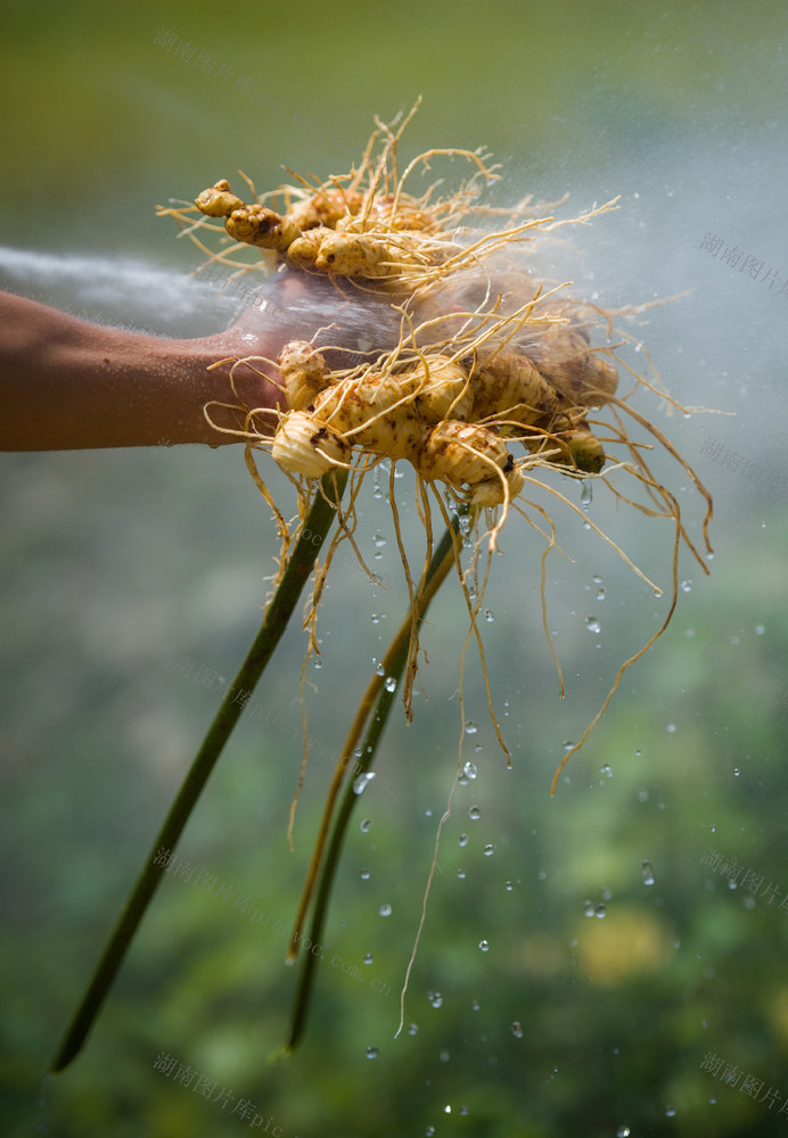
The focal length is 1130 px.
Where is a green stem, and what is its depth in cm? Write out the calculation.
Pixel: (205, 761)
Endpoints: (55, 1071), (342, 470)
Size in pixels = √((342 - 55)² + (1071 - 470)²) = 666 px
True size ≈ 33.0 cm
Depth = focal length × true size / size in pixels = 1130 × 33.0 / 666 = 56.0 cm
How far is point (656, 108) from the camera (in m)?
0.635
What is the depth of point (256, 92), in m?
0.762
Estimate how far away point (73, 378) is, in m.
0.517
